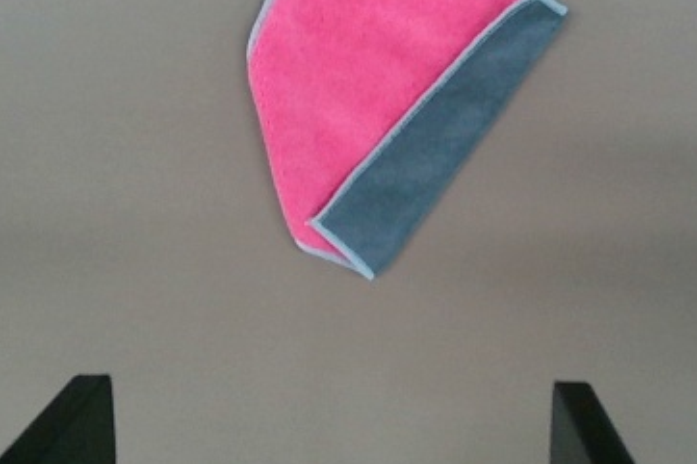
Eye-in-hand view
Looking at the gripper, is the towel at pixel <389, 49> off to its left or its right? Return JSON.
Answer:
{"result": "right"}
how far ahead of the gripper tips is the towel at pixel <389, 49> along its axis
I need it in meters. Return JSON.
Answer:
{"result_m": 0.387}
